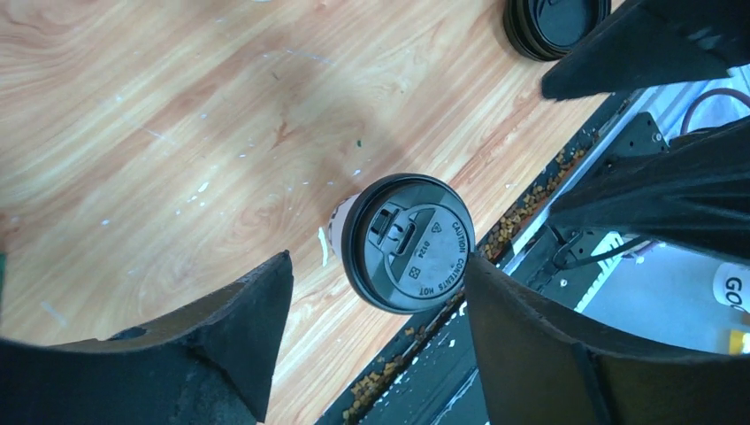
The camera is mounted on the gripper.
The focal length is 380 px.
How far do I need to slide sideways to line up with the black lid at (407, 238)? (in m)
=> right: 0.016 meters
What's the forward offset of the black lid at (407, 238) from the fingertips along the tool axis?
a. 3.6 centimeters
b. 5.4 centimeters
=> b
